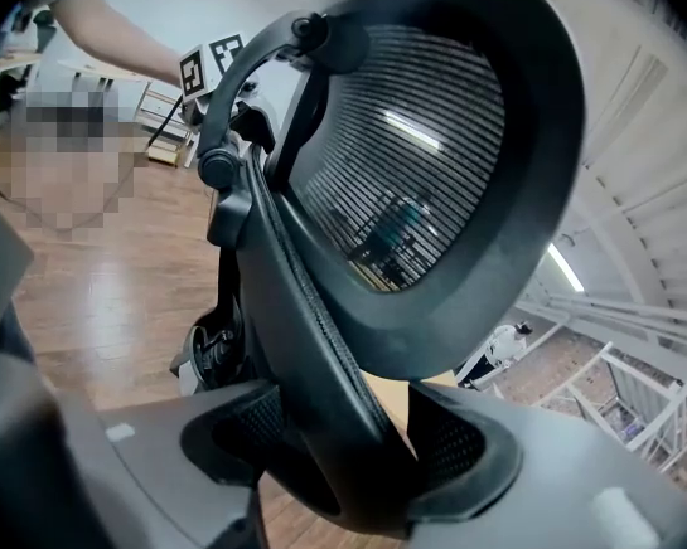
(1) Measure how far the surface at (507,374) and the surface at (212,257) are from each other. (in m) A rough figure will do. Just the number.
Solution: 4.6
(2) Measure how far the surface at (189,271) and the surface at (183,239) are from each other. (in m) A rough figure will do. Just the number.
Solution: 0.3
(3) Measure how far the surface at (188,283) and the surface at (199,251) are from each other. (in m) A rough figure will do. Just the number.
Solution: 0.4
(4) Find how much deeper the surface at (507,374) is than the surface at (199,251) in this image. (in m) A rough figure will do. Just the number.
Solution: 1.2
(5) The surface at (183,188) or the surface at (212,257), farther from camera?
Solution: surface at (183,188)
